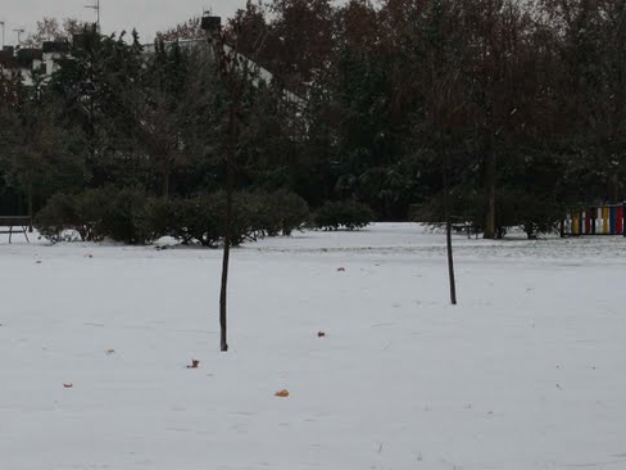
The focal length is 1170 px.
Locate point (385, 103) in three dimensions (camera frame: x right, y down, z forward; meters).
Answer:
(3.23, -5.89, 53.24)

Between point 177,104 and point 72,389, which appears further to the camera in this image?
point 177,104

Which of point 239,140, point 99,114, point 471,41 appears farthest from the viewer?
point 99,114

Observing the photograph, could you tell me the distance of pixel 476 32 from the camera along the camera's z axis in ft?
136

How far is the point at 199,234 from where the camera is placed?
3202 cm

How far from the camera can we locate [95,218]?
34.2 meters

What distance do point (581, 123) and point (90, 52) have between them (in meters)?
36.1

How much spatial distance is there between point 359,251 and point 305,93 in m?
29.7

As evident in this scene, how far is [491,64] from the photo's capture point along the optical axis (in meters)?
36.6

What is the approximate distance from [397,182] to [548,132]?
13014mm

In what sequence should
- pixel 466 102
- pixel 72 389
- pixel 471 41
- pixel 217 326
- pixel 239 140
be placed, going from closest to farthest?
pixel 72 389 < pixel 217 326 < pixel 466 102 < pixel 471 41 < pixel 239 140

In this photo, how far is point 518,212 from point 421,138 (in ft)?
24.4

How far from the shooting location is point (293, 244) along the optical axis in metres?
33.9

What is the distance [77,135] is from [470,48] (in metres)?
27.6

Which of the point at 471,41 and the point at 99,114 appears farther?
the point at 99,114

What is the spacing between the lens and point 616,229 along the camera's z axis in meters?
40.3

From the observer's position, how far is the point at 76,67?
68.7 metres

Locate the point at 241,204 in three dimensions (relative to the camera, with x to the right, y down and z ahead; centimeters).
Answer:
(-198, -84, 3257)

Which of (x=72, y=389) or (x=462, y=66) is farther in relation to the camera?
(x=462, y=66)

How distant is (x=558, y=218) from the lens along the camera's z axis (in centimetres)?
3709

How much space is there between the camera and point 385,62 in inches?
2169

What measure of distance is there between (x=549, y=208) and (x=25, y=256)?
55.1ft

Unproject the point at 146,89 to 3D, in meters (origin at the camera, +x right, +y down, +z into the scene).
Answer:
(-7.47, -6.54, 52.54)
